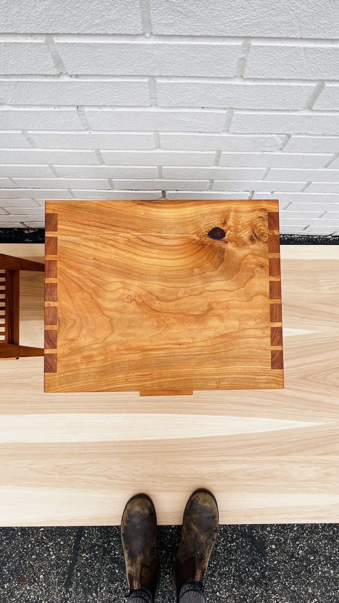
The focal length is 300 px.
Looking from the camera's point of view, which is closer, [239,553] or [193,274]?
[193,274]

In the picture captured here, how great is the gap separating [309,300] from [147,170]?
0.71 meters

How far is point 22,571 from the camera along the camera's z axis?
4.16 ft

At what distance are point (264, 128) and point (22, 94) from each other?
486 millimetres

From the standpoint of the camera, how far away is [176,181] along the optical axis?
0.84 meters

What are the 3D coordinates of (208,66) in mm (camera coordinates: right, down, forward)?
(65, -389, 493)

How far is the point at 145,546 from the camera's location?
3.70 ft

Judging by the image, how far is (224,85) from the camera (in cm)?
53

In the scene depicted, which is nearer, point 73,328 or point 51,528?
point 73,328

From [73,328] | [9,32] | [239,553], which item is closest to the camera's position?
[9,32]

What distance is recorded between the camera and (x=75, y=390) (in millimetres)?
658

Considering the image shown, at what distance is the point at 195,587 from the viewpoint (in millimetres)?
1112

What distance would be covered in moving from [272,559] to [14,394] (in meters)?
1.27

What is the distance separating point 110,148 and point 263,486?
1.17 metres

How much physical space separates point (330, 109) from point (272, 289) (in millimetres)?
372

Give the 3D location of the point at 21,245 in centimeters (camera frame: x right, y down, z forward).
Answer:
(-54, -20, 108)

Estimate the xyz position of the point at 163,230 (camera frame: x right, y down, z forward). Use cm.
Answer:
(-1, -16, 67)

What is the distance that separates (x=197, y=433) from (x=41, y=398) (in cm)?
57

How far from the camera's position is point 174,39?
455 mm

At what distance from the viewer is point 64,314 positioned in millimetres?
660

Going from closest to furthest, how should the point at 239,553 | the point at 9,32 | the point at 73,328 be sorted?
1. the point at 9,32
2. the point at 73,328
3. the point at 239,553

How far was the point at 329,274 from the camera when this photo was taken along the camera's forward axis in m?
1.06

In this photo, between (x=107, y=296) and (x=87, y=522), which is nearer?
(x=107, y=296)
